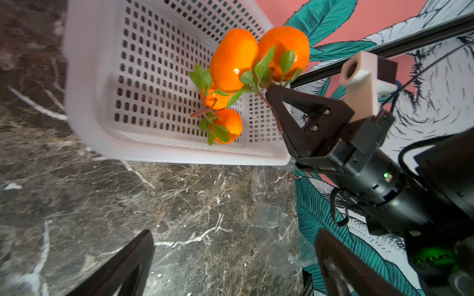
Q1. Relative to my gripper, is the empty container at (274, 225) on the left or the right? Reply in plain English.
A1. For alignment with the empty container at (274, 225), the direction of travel is right.

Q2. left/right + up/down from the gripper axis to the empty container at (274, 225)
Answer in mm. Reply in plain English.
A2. To line the gripper up with the empty container at (274, 225) in its own frame, it should move 121 millimetres right and 330 millimetres down.

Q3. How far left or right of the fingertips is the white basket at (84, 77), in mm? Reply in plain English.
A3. The left/right displacement of the white basket at (84, 77) relative to the tool tip is 103 millimetres left.

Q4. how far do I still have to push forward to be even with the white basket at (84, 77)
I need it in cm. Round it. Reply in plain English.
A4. The approach depth from the fingertips to the white basket at (84, 77) is about 6 centimetres.

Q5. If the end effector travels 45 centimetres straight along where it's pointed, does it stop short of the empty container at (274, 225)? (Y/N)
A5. N.

